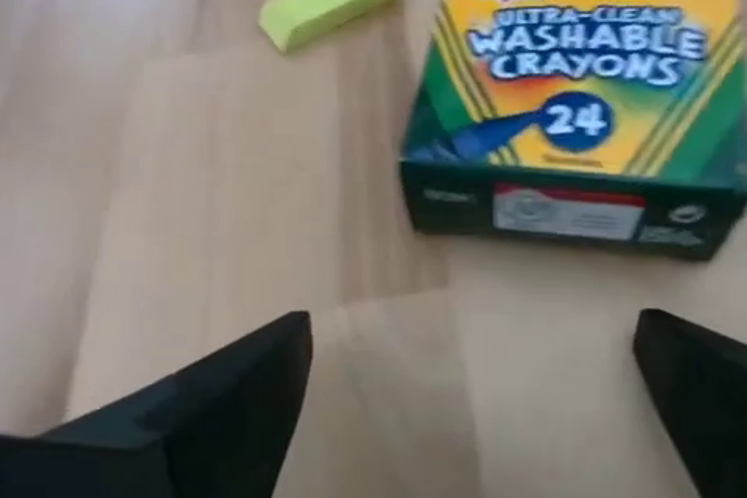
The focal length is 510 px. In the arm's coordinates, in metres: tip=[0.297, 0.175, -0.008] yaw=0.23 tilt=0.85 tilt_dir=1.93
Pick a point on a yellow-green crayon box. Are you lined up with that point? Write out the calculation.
Yellow-green crayon box: at (581, 137)
Spot straight below the gripper: (476, 339)
Gap right in the image ~ 0.024 m
Gap up in the image ~ 0.033 m
Image right, in the arm's axes = (cos(yaw), sin(yaw)) = (cos(0.23), sin(0.23)) = (0.974, 0.228)
Image up, in the arm's axes = (-sin(yaw), cos(yaw)) = (-0.228, 0.974)
Move = gap right * image right + gap up * image up = 0.024 * (0.974, 0.228) + 0.033 * (-0.228, 0.974) = (0.016, 0.038) m
Goal = tip + move = (0.297, 0.175) + (0.016, 0.038) = (0.313, 0.213) m
Length of the move = sqrt(0.016**2 + 0.038**2) = 0.041 m
Lined up (within 0.02 m)? 0.041 >= 0.02, so no
